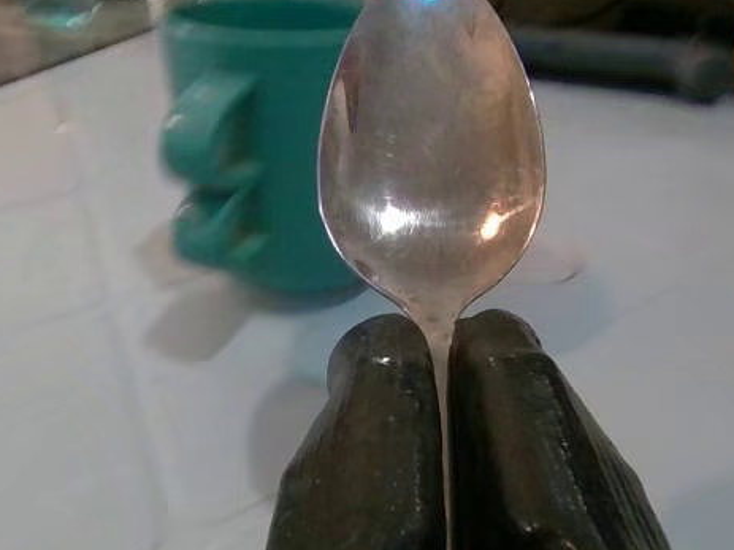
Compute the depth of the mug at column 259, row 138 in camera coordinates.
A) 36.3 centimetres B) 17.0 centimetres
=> B)
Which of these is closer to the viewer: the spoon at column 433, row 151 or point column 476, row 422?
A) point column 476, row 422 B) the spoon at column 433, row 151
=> A)
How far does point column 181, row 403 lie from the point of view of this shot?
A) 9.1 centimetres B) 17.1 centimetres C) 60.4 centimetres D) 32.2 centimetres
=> B)
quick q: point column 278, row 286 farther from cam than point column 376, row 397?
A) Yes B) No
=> A)
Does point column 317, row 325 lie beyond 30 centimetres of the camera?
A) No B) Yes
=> A)
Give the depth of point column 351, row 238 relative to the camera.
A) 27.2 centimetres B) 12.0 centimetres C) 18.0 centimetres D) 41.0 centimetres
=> B)
